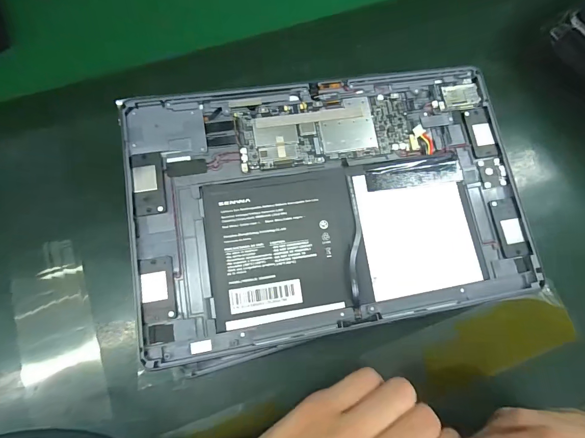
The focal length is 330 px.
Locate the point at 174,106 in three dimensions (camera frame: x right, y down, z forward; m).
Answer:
(-0.078, -0.075, 0.225)

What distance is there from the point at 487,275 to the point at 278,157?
0.522 feet

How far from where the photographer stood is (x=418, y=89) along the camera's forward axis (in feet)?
0.785

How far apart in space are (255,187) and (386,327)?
0.150 meters

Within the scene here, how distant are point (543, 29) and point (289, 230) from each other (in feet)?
1.023

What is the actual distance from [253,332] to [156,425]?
0.106m

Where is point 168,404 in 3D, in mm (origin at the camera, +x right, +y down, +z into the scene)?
(-84, 127, 238)

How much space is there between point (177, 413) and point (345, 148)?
21.4 cm

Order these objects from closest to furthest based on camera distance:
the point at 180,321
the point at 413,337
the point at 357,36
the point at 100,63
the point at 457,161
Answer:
the point at 180,321
the point at 457,161
the point at 413,337
the point at 357,36
the point at 100,63

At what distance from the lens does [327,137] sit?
228 millimetres

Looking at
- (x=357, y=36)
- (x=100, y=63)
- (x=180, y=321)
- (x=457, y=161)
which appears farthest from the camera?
(x=100, y=63)

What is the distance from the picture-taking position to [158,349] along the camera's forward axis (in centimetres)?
20.0

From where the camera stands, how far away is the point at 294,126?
0.229 m

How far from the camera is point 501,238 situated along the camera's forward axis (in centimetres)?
21.8

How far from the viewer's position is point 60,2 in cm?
44.6

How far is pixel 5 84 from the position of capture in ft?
1.200

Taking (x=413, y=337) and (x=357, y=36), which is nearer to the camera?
(x=413, y=337)

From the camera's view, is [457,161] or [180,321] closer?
[180,321]

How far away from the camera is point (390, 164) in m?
0.226

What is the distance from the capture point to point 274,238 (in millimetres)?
213

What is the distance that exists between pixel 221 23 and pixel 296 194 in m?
0.618

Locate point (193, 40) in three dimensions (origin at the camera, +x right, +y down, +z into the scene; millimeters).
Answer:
(-184, -338, 636)

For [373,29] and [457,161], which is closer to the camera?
[457,161]
